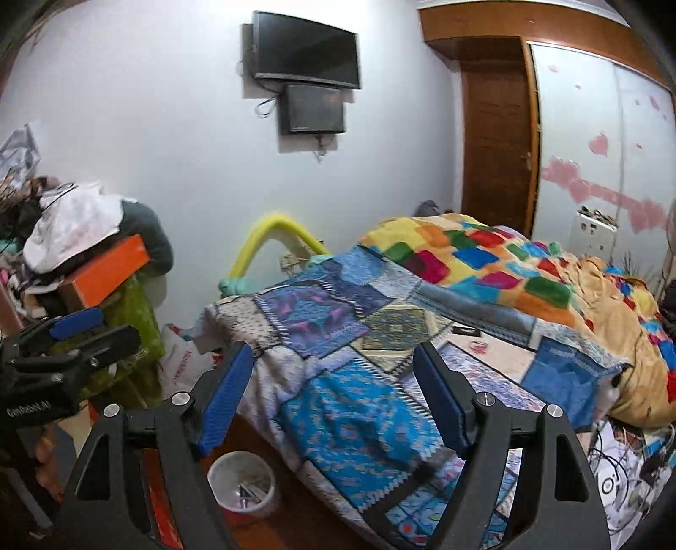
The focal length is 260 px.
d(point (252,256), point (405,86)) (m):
1.83
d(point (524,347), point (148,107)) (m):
1.56
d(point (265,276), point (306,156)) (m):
0.72
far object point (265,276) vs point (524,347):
point (265,276)
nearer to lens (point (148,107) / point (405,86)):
point (148,107)
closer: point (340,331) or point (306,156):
point (340,331)
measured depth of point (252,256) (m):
1.34
